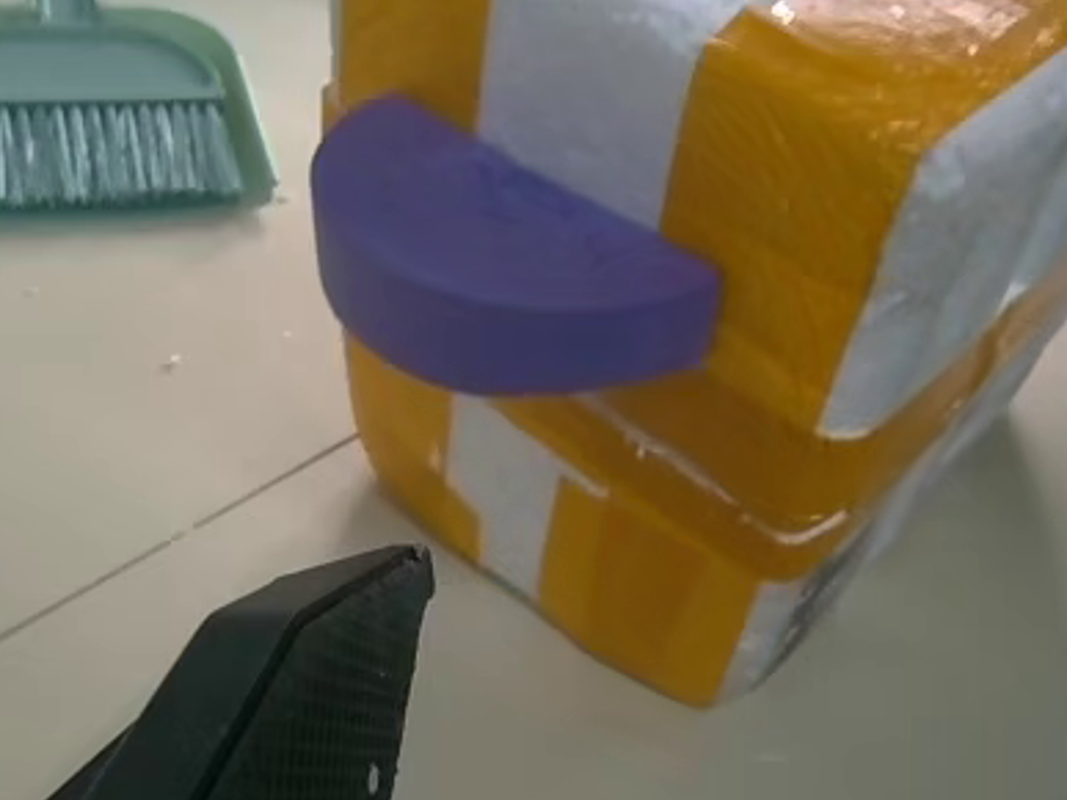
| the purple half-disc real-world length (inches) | 3.1 |
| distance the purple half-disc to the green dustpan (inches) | 12.5 |
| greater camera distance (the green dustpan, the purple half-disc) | green dustpan |
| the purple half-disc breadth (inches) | 1.9 |
